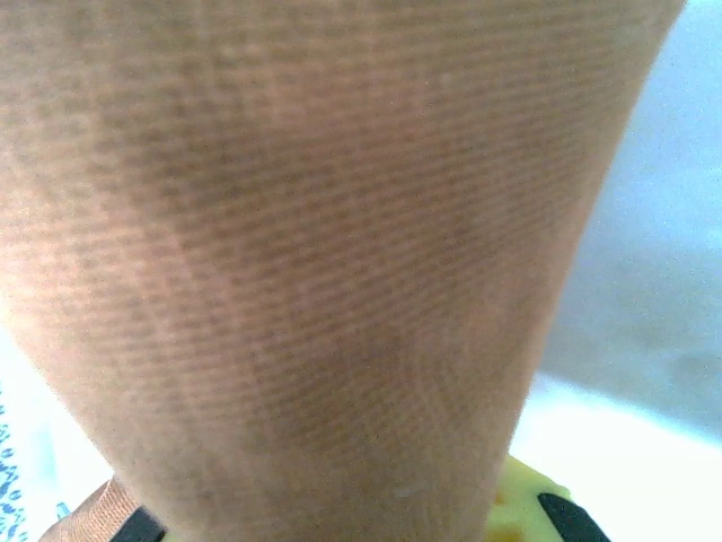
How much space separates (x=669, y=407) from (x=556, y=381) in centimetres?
2.3

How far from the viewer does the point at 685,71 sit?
0.083 metres

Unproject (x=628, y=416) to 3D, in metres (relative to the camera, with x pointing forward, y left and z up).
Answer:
(0.098, -0.059, -0.031)

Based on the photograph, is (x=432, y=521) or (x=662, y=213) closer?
(x=432, y=521)

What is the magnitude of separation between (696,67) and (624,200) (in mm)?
26

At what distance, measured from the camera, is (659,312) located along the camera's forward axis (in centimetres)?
9.1

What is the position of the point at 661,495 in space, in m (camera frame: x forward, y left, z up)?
(0.095, -0.065, -0.048)

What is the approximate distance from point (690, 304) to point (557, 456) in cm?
4.8

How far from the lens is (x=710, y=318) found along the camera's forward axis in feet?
0.280

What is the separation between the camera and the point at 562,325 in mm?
105

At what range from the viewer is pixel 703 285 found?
0.085 metres

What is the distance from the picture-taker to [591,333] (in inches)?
3.96

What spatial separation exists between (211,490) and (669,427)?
92 millimetres

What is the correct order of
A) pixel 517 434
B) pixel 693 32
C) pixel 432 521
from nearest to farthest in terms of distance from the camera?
pixel 432 521 < pixel 693 32 < pixel 517 434

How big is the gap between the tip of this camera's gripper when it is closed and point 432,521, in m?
0.037

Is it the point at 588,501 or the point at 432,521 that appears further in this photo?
the point at 588,501

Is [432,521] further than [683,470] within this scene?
No

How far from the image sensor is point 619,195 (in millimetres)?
93

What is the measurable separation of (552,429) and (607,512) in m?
0.021

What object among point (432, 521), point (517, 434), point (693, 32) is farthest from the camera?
point (517, 434)

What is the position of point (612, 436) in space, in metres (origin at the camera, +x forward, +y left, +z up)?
(0.101, -0.057, -0.037)

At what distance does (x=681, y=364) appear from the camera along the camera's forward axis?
0.293 feet

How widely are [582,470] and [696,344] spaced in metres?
0.040

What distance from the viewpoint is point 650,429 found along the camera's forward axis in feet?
0.312

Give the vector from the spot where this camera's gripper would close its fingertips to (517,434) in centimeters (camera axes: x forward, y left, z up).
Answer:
(2.4, -4.1, -0.7)
